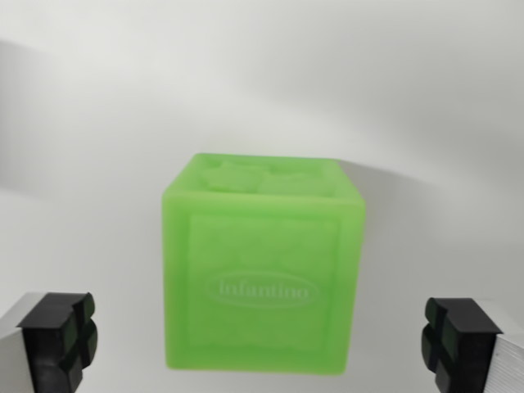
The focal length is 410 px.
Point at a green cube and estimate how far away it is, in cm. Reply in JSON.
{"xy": [263, 231], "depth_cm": 10.9}
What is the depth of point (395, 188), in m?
0.160
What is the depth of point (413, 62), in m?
0.147
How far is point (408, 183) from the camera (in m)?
0.160
